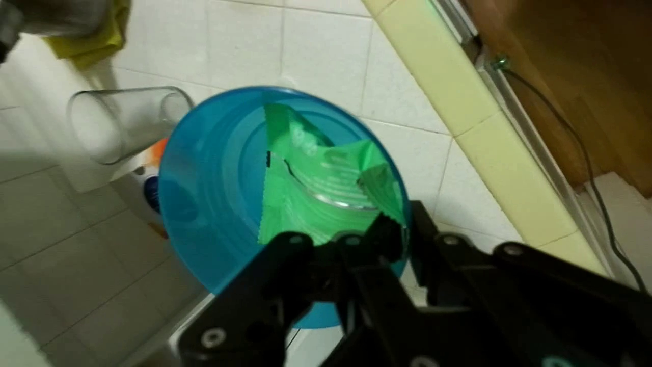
depth from camera for the spot at (600, 150)
Use centimeters. No need to be exact. 113
Does the spot at (557, 88) or the spot at (154, 207) sit farther from the camera? spot at (557, 88)
How far away from the viewer does the spot at (530, 50) sit, in centimeters? No need to be exact. 110
